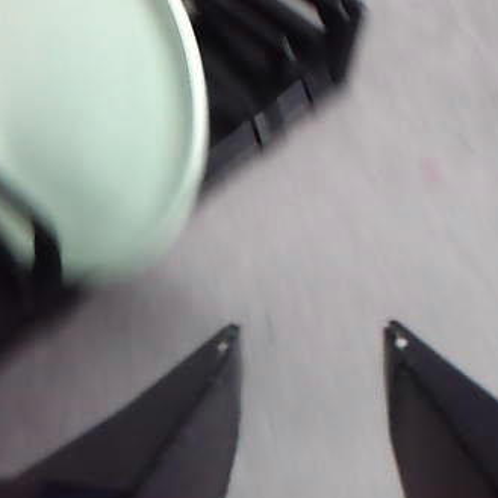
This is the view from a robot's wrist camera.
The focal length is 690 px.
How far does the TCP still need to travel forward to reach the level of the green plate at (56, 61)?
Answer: About 23.5 centimetres along the axis.
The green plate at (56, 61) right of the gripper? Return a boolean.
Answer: False
